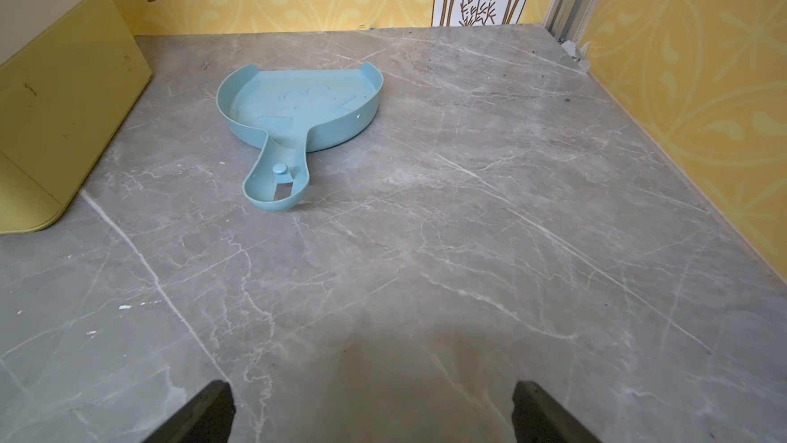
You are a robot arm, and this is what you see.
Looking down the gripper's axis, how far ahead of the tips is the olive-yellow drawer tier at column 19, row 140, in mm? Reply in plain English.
120 mm ahead.
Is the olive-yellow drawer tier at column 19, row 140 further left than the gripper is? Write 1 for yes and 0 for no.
1
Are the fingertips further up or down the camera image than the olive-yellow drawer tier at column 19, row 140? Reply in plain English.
The fingertips are further down in the camera image.
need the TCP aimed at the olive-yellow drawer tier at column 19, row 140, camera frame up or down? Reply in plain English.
Up, in its own frame.
